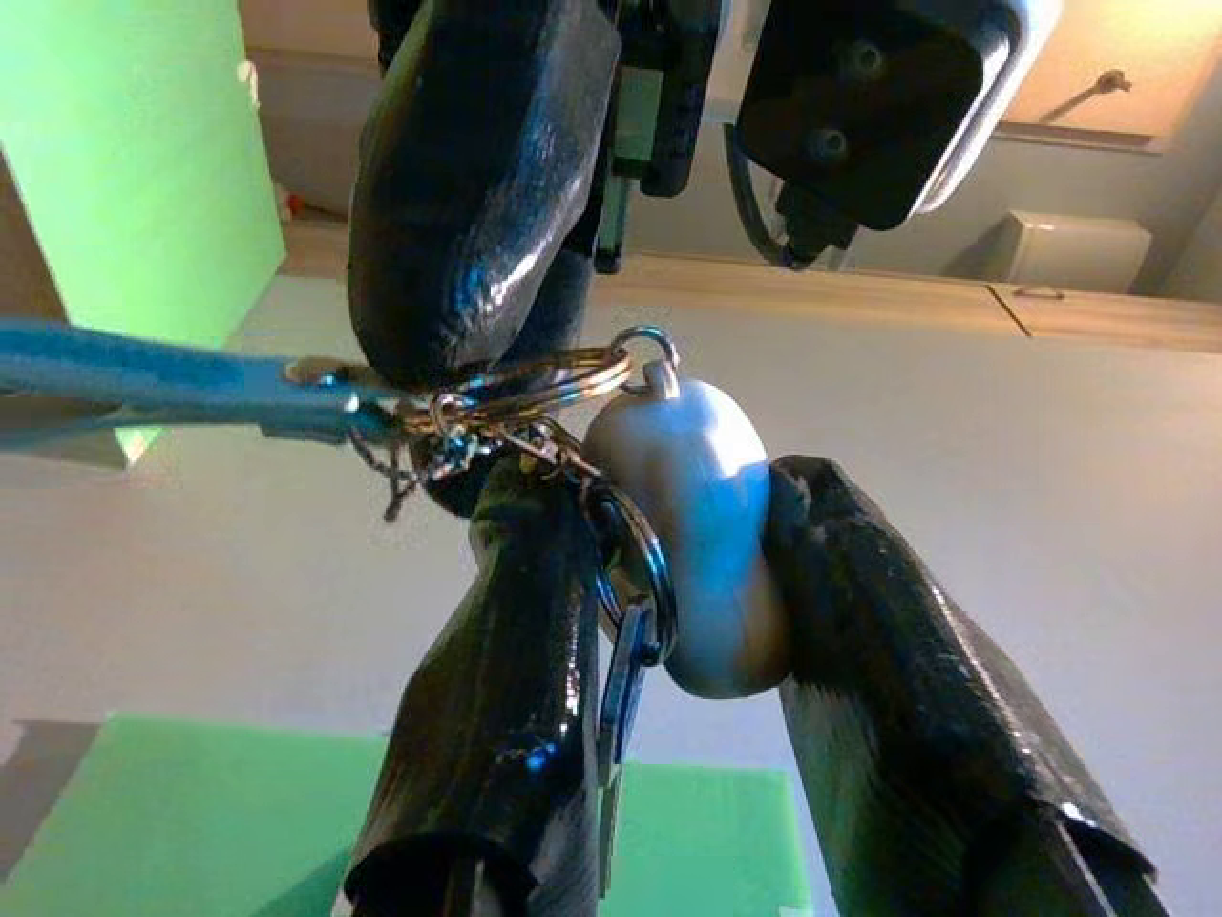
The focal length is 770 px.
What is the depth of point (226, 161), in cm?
87.7
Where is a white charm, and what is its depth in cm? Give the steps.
Location: (676, 444)
Edges: (645, 379), (767, 689)
Apparent span = √((767 − 645)² + (689 − 379)²) = 333 px
Actual span ≈ 3.8 cm
Depth = focal length × actual span / apparent span = 770 × 3.8 / 333 = 8.8 cm
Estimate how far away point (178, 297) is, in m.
0.808
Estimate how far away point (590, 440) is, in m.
0.093
